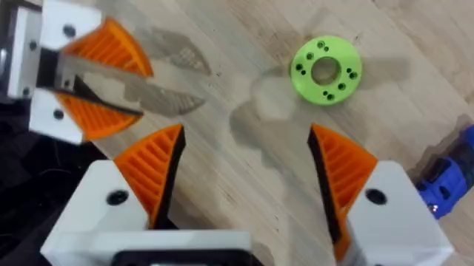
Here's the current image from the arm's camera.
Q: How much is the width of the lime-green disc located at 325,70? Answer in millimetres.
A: 89 millimetres
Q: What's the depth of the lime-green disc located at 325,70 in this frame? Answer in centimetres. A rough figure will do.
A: 37 centimetres
